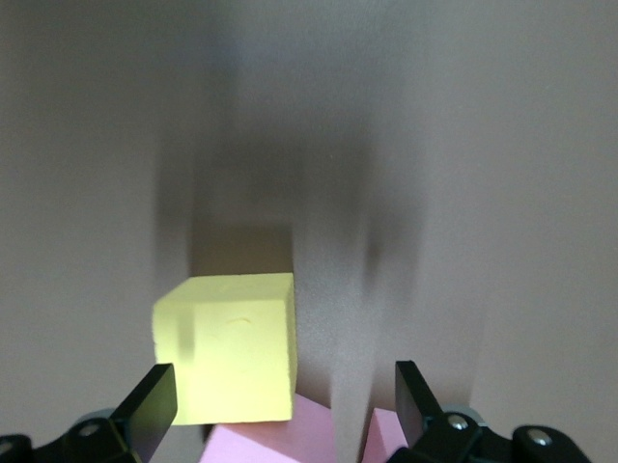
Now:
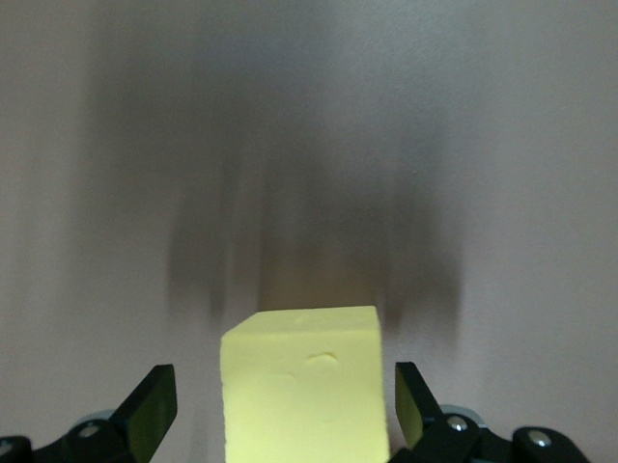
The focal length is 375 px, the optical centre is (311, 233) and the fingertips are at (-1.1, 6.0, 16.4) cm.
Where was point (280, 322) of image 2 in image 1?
[207, 290]
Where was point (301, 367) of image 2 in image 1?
[222, 329]
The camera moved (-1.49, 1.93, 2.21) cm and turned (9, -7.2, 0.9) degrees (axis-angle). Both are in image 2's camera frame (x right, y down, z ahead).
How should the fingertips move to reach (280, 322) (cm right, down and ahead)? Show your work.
In image 1: (207, 290)
Lens distortion: small
Without the rotation = (207, 290) rotated by (-9, 7.2, -0.9) degrees = (255, 351)
Shift in y = 351 − 322 = 29 px
Pixels from centre = 351 − 233 = 118 px
Depth = (focal length × move down − pixels from centre × move ahead) / shift = (375 × 1.93 − 118 × 2.21) / 29 = (723.75 − 260.78) / 29 = 462.97 / 29 = 16.0 cm
Right of the camera = (x − centre x) × depth / focal length = (280 − 311) × 16.0 / 375 = -1.3 cm
Down from the camera = (y − centre y) × depth / focal length = (322 − 233) × 16.0 / 375 = 3.8 cm
Offset = (right, down, depth) − fingertips = (-1.3, 3.8, 16.0) − (-1.1, 6.0, 16.4) = (-0.2, -2.2, -0.4) cm
Between the fingers? no
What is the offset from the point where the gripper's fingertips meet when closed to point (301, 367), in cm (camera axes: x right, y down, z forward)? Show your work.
In image 1: (222, 329)
Lens distortion: small
Without the rotation = (222, 329) rotated by (-9, 7.2, -0.9) degrees = (269, 393)
Shift in x = 269 − 301 = -32 px
Pixels from centre = 269 − 311 = -42 px
Depth = (focal length × move right − pixels from centre × move ahead) / shift = (375 × (-1.49) − (-42) × 2.21) / (-32) = (-558.75 − (-92.82)) / (-32) = -465.93 / (-32) = 14.6 cm
Right of the camera = (x − centre x) × depth / focal length = (301 − 311) × 14.6 / 375 = -0.4 cm
Down from the camera = (y − centre y) × depth / focal length = (367 − 233) × 14.6 / 375 = 5.2 cm
Offset = (right, down, depth) − fingertips = (-0.4, 5.2, 14.6) − (-1.1, 6.0, 16.4) = (0.7, -0.8, -1.8) cm
Between the fingers? yes
